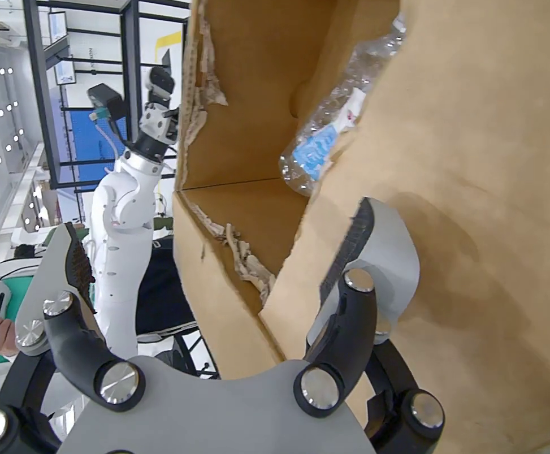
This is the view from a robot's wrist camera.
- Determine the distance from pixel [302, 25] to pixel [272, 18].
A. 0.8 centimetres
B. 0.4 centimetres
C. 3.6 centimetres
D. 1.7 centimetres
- C
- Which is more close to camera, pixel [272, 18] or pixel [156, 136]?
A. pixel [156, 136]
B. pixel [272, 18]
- B
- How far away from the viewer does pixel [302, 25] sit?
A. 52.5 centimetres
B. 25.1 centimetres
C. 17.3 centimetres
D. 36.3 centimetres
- B
